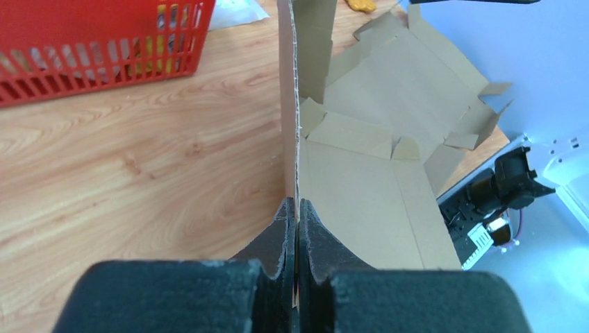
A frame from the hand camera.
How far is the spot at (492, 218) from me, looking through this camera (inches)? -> 23.7 in
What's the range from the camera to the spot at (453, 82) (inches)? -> 29.8 in
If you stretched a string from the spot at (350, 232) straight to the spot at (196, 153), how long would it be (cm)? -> 26.7 cm
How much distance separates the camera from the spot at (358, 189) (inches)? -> 20.1 in
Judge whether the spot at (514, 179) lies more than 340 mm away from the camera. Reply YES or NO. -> YES
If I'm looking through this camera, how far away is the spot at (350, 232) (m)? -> 0.469 m
